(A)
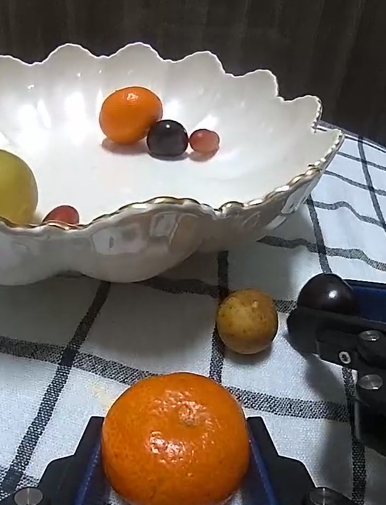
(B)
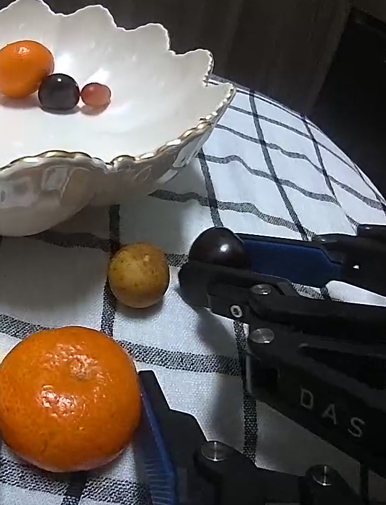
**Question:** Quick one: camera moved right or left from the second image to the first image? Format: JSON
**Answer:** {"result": "left"}

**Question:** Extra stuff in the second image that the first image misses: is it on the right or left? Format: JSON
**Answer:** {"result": "right"}

